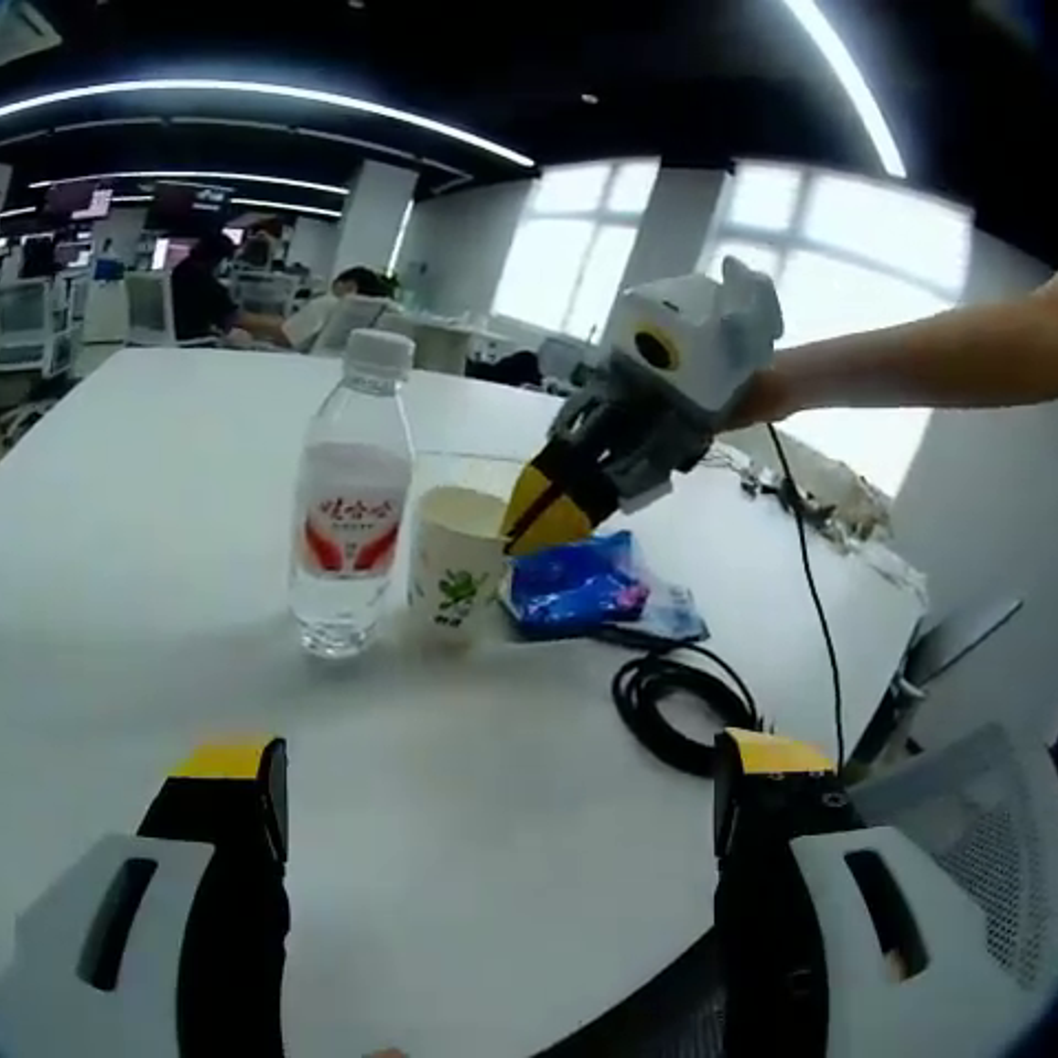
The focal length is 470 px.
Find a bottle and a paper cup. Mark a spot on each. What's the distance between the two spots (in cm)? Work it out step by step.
Bottle: at (355, 468), depth ≈ 20.1 cm
Paper cup: at (457, 552), depth ≈ 25.6 cm
Offset in the image plane ≈ 5.7 cm
Depth offset = 25.6 − 20.1 = 5.5 cm
Total distance = √(offset in the image plane² + depth offset²) = √(5.7² + 5.5²) = 7.9 cm
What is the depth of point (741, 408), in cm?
25.2
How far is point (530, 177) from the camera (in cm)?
380.9
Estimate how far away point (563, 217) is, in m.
3.51
